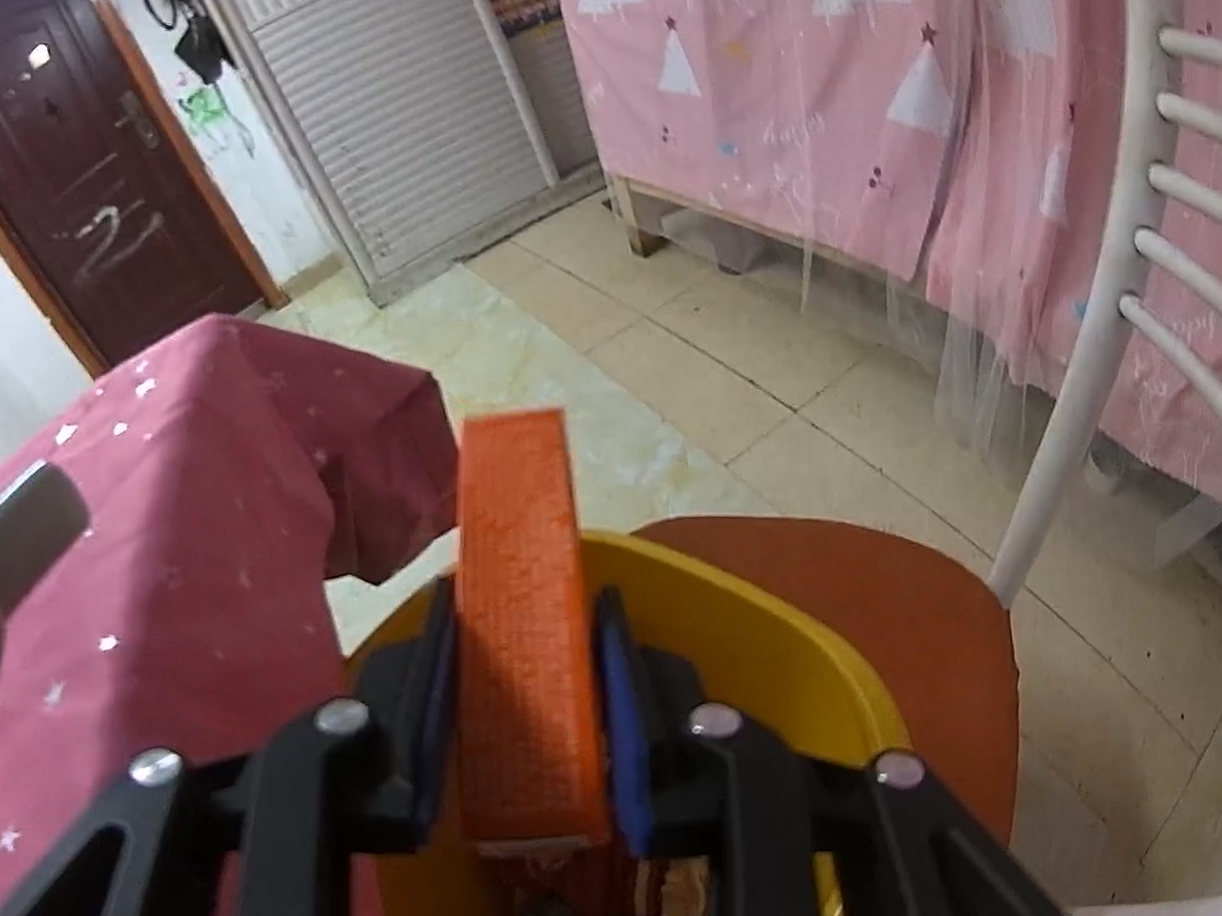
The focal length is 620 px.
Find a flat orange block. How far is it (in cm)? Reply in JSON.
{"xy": [520, 619], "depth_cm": 10.4}
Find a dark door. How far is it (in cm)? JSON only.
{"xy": [83, 158], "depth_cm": 172.6}
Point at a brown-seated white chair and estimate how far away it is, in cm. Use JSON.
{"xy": [866, 612], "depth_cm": 40.0}
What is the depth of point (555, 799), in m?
0.085
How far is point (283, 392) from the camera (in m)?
0.332
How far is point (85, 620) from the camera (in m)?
0.157
